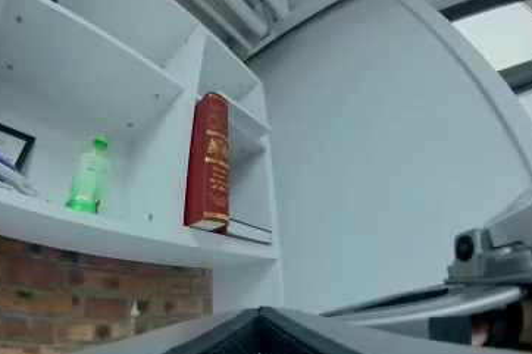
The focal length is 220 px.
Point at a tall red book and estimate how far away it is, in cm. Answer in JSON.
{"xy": [212, 163], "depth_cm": 36.0}
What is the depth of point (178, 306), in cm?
59.0
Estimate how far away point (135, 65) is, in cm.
35.5
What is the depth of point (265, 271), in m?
0.541
